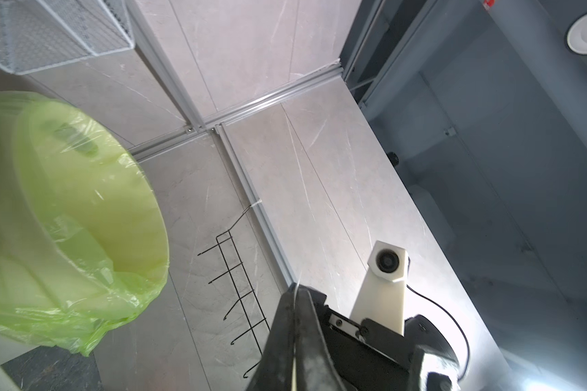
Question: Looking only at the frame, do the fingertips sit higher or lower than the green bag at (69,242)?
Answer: lower

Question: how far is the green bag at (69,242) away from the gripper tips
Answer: 23.1cm

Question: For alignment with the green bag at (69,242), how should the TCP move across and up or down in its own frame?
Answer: left: 20.3cm; down: 5.4cm

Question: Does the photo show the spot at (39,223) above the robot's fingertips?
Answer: yes

